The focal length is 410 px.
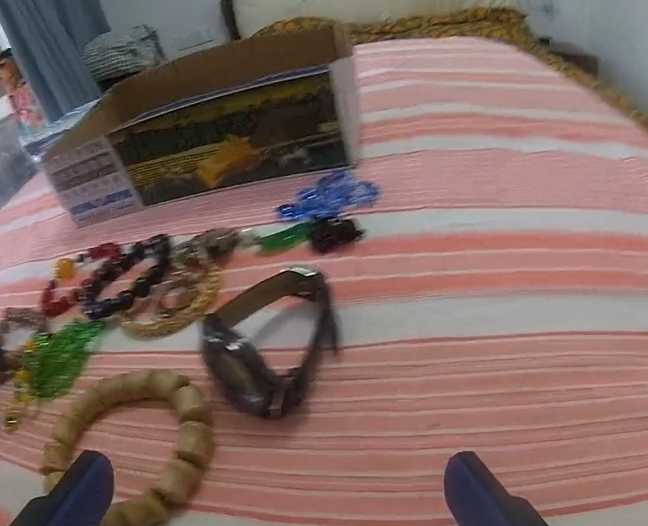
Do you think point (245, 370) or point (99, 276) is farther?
point (99, 276)

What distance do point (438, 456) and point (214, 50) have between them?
1.519 feet

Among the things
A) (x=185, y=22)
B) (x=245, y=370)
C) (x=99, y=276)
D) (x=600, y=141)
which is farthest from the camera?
(x=185, y=22)

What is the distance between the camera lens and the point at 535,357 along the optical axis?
15.8 centimetres

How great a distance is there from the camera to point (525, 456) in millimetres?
126

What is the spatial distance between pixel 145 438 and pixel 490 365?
157 millimetres

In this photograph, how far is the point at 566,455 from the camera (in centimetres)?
12.1

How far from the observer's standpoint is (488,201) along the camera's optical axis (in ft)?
0.827

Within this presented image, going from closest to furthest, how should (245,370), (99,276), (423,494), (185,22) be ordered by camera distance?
1. (423,494)
2. (245,370)
3. (99,276)
4. (185,22)

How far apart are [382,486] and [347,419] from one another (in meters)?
0.033

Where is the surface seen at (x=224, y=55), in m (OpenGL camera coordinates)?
(-0.107, 0.249, -0.424)

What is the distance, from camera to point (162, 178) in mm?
319

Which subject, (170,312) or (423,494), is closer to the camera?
(423,494)

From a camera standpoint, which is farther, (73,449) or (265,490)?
(73,449)

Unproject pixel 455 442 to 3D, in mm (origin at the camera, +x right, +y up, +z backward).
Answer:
(51, -65, -137)

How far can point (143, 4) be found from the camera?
210.7 centimetres

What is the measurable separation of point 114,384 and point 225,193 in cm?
19.3

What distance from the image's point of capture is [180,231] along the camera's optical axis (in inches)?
11.49

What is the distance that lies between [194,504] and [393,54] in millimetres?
697

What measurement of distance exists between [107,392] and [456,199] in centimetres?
23.8

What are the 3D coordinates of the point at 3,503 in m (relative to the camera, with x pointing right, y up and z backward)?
(-0.164, -0.117, -0.131)

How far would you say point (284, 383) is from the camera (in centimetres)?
14.4

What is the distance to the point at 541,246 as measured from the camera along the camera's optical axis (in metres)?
0.211
